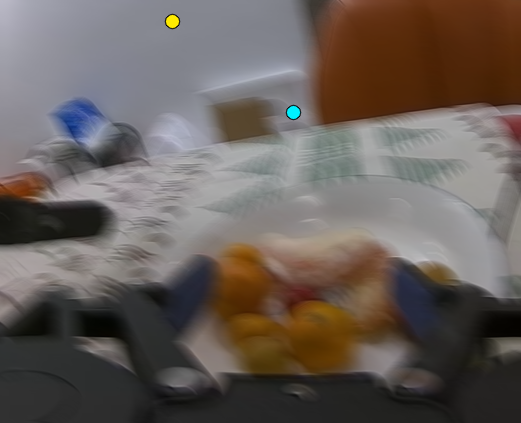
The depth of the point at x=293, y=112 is one hundred seventy-one centimetres.
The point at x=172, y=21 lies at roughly one hundred sixty-two centimetres from the camera.
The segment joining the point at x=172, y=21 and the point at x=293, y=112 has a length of seventy centimetres.
